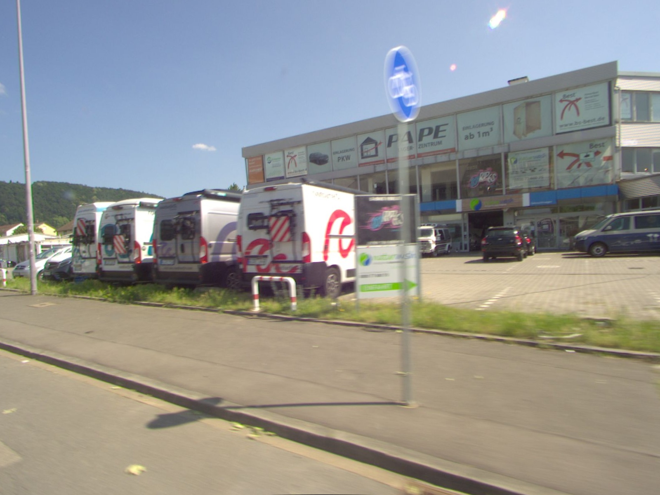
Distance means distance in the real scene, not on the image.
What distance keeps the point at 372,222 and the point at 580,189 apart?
2446 centimetres

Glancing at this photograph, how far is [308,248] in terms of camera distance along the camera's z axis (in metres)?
8.10

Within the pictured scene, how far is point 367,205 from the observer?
6.95 meters

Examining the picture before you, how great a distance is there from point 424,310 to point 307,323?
1912 millimetres

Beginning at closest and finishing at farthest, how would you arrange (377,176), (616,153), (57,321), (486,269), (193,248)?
(57,321) → (193,248) → (486,269) → (616,153) → (377,176)

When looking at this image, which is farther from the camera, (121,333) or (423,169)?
(423,169)

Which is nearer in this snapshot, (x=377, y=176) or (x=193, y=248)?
(x=193, y=248)

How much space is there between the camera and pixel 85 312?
8.68 meters

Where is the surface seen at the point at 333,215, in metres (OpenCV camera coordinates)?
(0.08, -0.67, 9.08)

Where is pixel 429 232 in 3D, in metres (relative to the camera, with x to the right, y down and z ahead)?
(7.56, -1.07, 31.18)

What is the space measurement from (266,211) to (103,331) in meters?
3.80

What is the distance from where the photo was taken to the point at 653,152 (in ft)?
90.0

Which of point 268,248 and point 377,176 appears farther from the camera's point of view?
point 377,176

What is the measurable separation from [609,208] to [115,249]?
28.8 meters

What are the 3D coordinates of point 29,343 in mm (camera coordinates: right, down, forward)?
(-4750, 1462, 6263)

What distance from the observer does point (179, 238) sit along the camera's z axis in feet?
32.8

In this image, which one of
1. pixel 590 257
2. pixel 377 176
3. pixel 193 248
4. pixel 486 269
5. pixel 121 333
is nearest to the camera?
pixel 121 333

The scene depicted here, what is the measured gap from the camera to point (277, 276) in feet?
24.8

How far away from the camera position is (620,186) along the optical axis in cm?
2618

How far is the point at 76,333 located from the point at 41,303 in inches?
180

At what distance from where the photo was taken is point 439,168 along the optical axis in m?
32.8

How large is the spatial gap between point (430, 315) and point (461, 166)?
25843 millimetres

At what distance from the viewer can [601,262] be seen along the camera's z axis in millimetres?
16230
